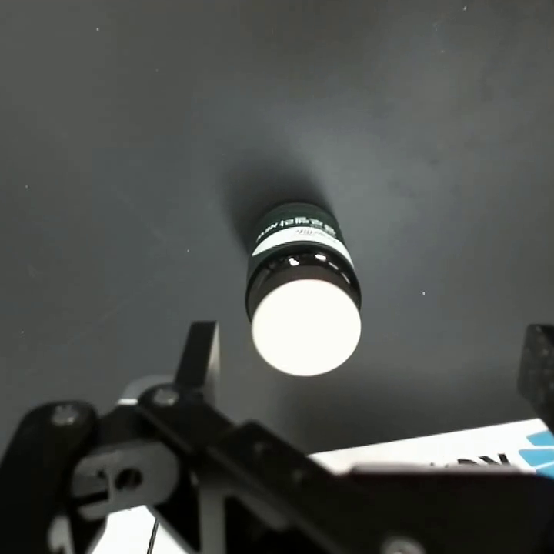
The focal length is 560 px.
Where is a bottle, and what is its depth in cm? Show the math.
Pixel: (304, 287)
Edge pixels: (246, 289), (359, 289)
Size in pixels = 359 - 246 = 113 px
Real size ≈ 5.9 cm
Distance = focal length * real size / size in pixels = 560 * 5.9 / 113 = 29.2 cm
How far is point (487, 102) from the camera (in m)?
0.34
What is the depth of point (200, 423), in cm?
10.5
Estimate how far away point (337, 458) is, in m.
0.46
